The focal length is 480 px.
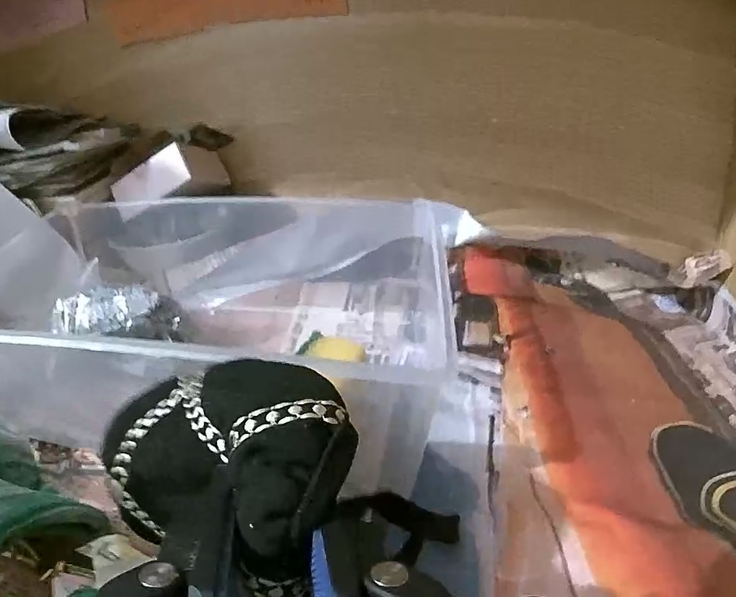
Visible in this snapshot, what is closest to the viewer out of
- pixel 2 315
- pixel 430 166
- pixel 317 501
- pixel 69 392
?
pixel 317 501

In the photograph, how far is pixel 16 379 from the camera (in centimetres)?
17.1

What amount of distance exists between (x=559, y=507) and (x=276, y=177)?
1.077ft

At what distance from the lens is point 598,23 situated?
286 millimetres

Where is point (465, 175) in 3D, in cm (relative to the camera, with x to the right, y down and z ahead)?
(7.9, -9.8, 36.9)

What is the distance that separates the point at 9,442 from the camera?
0.505ft

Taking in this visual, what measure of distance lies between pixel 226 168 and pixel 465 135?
0.664 ft

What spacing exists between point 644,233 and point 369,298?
0.243 metres

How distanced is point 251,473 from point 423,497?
108 millimetres

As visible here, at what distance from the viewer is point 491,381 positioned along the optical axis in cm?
25.8

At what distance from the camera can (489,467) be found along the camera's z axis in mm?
204

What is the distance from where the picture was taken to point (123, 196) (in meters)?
0.341

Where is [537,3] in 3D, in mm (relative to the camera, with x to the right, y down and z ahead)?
(134, -216, 290)

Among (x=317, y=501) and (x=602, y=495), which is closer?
(x=317, y=501)

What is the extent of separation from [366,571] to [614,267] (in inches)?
14.59

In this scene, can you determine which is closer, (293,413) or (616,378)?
(293,413)

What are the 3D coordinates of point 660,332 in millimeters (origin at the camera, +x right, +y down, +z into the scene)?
(214, 15, 303)

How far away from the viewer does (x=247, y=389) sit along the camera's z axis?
0.128 meters

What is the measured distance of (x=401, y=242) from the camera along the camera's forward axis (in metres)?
0.303

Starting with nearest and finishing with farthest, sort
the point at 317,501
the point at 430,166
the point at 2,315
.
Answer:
the point at 317,501 → the point at 2,315 → the point at 430,166

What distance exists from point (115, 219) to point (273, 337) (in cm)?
14.3

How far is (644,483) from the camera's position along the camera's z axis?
0.191m

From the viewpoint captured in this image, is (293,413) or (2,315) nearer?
(293,413)
